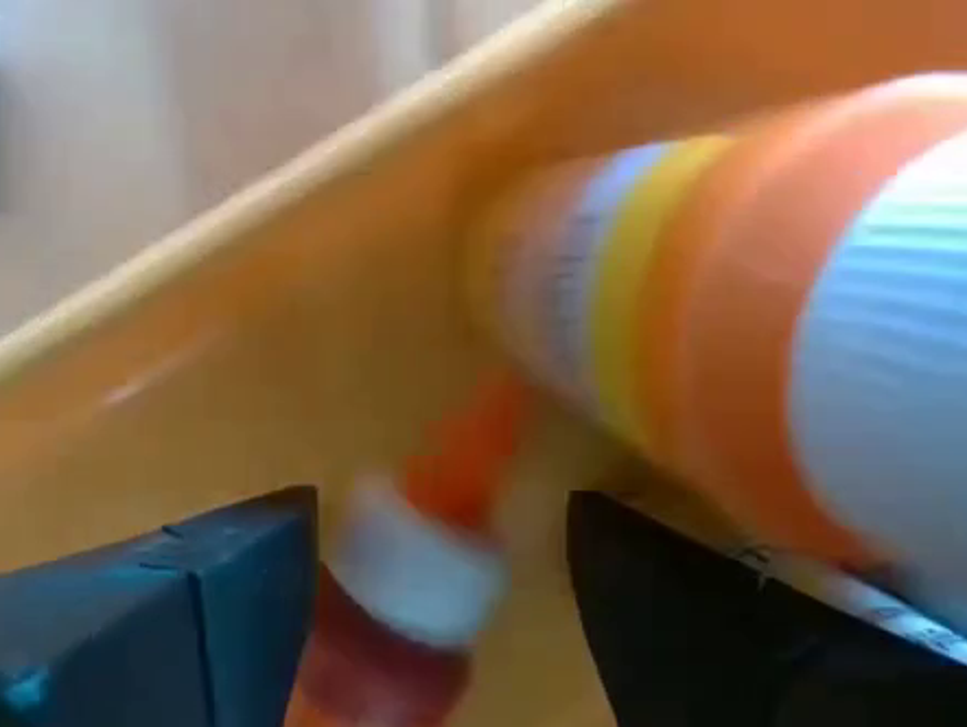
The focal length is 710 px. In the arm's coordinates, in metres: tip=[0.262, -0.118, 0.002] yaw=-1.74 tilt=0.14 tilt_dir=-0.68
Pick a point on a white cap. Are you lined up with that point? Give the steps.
White cap: pixel (405, 574)
Spot straight below the gripper: (455, 513)
Offset right in the image ≈ -0.008 m
Offset up in the image ≈ -0.006 m
Image right, in the arm's axes = (cos(yaw), sin(yaw)) = (cos(-1.74), sin(-1.74)) = (-0.168, -0.986)
Image up, in the arm's axes = (-sin(yaw), cos(yaw)) = (0.986, -0.168)
Move = offset right * image right + offset up * image up = -0.008 * (-0.168, -0.986) + (-0.006) * (0.986, -0.168) = (-0.005, 0.009) m
Goal = tip + move = (0.262, -0.118) + (-0.005, 0.009) = (0.257, -0.109) m
Distance to move = sqrt((-0.005)^2 + 0.009^2) = 0.010 m
Lined up (within 0.02 m)? 0.010 < 0.02, so yes
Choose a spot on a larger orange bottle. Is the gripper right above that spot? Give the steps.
Larger orange bottle: pixel (766, 307)
Spot straight below the gripper: (455, 513)
Offset right in the image ≈ 0.015 m
Offset up in the image ≈ 0.037 m
Image right, in the arm's axes = (cos(yaw), sin(yaw)) = (cos(-1.74), sin(-1.74)) = (-0.168, -0.986)
Image up, in the arm's axes = (-sin(yaw), cos(yaw)) = (0.986, -0.168)
Move = offset right * image right + offset up * image up = 0.015 * (-0.168, -0.986) + 0.037 * (0.986, -0.168) = (0.034, -0.021) m
Goal = tip + move = (0.262, -0.118) + (0.034, -0.021) = (0.296, -0.139) m
Distance to move = sqrt(0.034^2 + (-0.021)^2) = 0.040 m
Lined up (within 0.02 m)? 0.040 >= 0.02, so no
